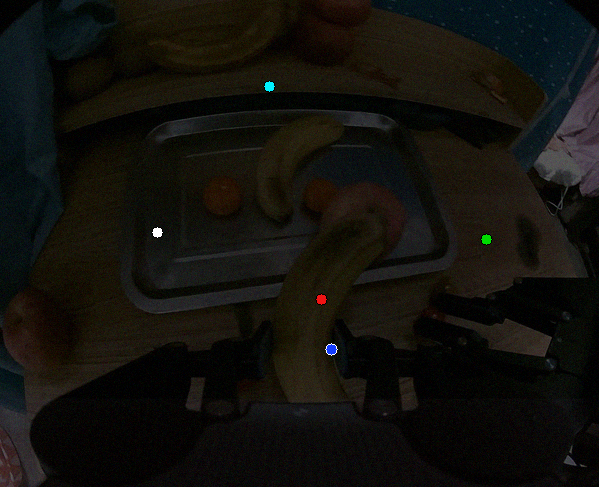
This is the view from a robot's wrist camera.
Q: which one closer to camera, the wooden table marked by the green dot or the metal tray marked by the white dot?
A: metal tray
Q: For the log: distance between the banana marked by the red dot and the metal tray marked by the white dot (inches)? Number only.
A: 6.5
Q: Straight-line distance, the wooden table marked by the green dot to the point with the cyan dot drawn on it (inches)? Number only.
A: 11.3
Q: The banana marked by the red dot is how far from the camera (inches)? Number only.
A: 5.2
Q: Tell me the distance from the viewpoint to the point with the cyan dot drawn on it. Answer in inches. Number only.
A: 9.2
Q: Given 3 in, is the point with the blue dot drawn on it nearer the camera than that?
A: No
